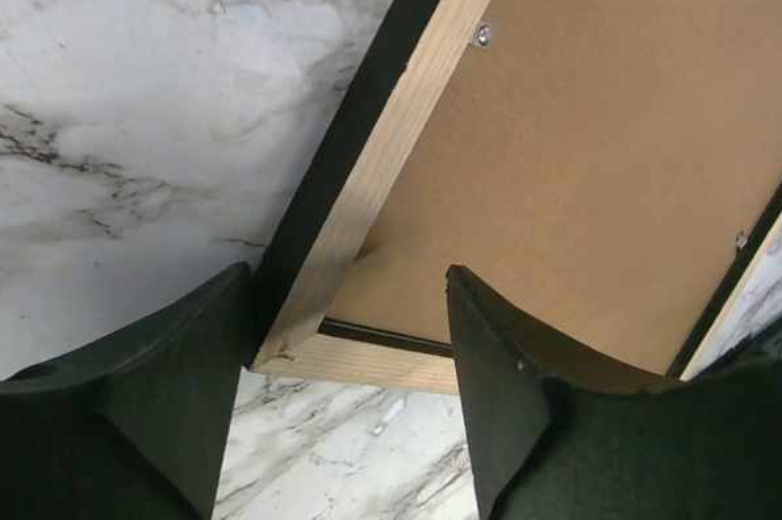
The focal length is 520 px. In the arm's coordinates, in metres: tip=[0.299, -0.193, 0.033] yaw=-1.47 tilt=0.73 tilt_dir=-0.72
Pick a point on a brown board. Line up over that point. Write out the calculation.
Brown board: pixel (596, 158)
Spot straight below the gripper: (346, 275)
Gap right in the image ≈ 0.123 m
Gap up in the image ≈ 0.014 m
Image right, in the arm's axes = (cos(yaw), sin(yaw)) = (cos(-1.47), sin(-1.47)) = (0.101, -0.995)
Image up, in the arm's axes = (-sin(yaw), cos(yaw)) = (0.995, 0.101)
Move = gap right × image right + gap up × image up = 0.123 × (0.101, -0.995) + 0.014 × (0.995, 0.101) = (0.026, -0.121) m
New position = tip + move = (0.299, -0.193) + (0.026, -0.121) = (0.325, -0.314) m
Distance to move = √(0.026² + (-0.121)²) = 0.124 m
Lined up before moving (within 0.02 m)? 0.124 ≥ 0.02, so no
